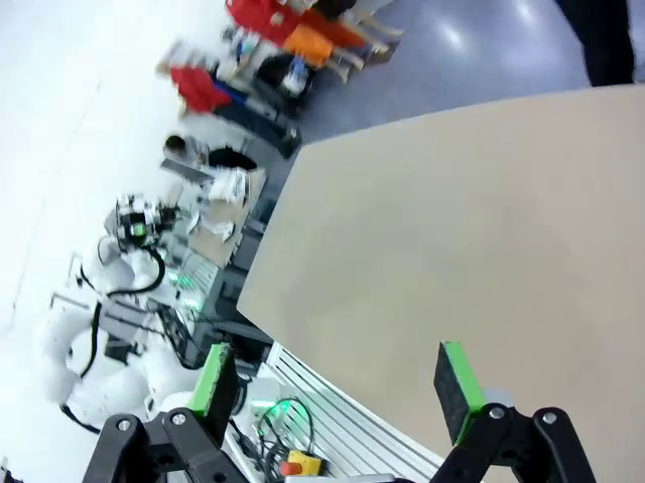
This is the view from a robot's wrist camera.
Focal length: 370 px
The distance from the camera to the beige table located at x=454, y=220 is 1.9 ft.
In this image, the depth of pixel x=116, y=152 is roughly 12.2 ft.
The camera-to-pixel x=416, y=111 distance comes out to 7.5 ft.
